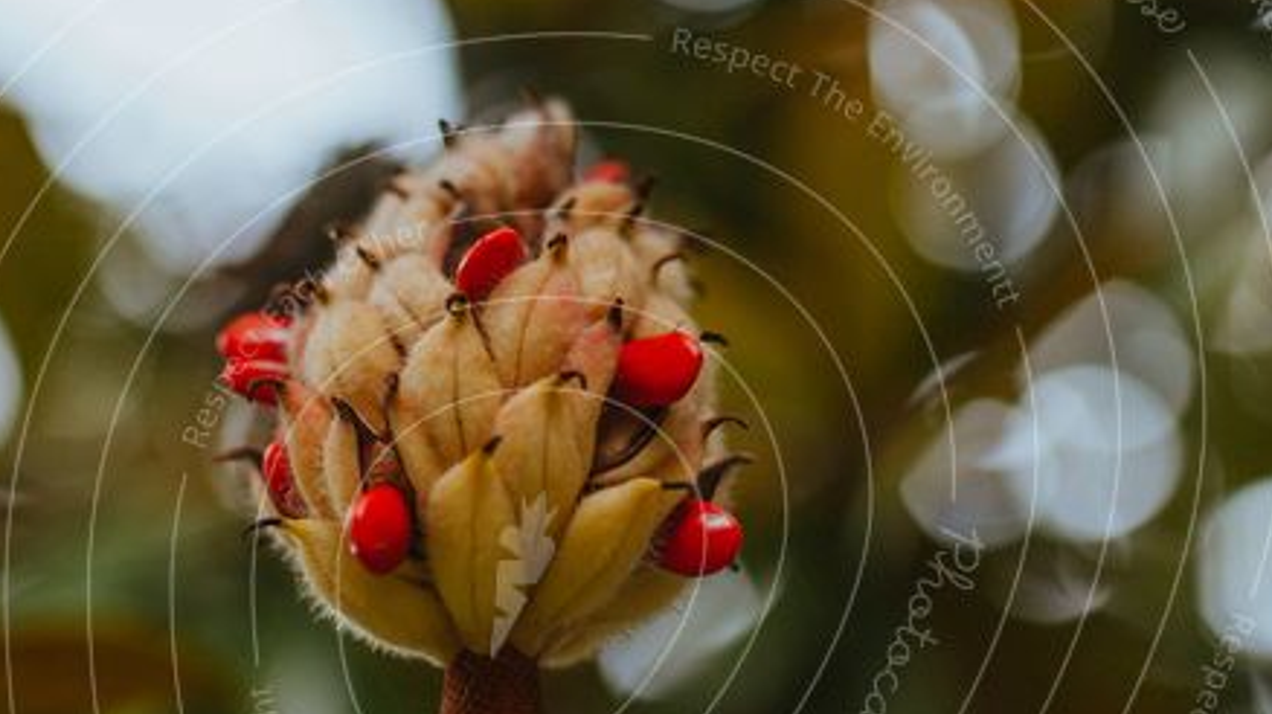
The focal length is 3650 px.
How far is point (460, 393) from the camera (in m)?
0.481
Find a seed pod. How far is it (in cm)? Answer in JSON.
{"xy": [492, 407], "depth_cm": 48.2}
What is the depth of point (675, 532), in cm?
49.9
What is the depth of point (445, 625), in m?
0.499
